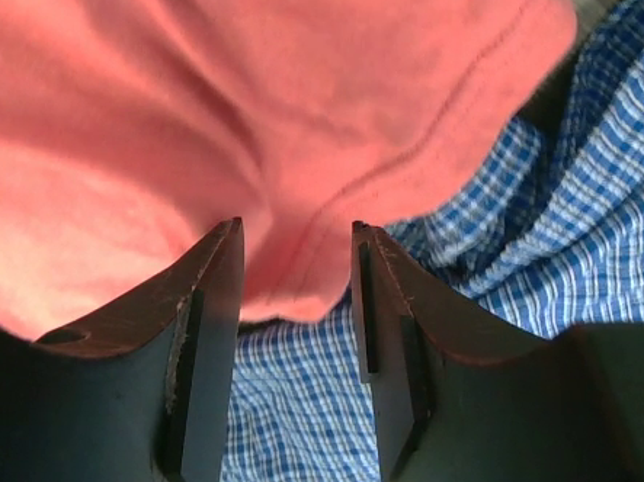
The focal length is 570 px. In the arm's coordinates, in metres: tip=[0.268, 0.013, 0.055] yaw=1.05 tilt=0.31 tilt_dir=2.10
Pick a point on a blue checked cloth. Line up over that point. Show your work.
Blue checked cloth: pixel (636, 219)
Where the gripper would land: (288, 184)
Offset right in the picture ≈ 0.109 m
Offset up in the picture ≈ -0.015 m
Picture right, in the arm's axes = (cos(yaw), sin(yaw)) = (cos(1.05), sin(1.05)) = (0.498, 0.867)
Picture up, in the arm's axes = (-sin(yaw), cos(yaw)) = (-0.867, 0.498)
Move = offset right * picture right + offset up * picture up = 0.109 * (0.498, 0.867) + (-0.015) * (-0.867, 0.498) = (0.067, 0.087) m
New position = tip + move = (0.268, 0.013) + (0.067, 0.087) = (0.335, 0.100) m
Length of the move = sqrt(0.067^2 + 0.087^2) = 0.110 m
Already lined up (within 0.02 m)? 0.110 >= 0.02, so no
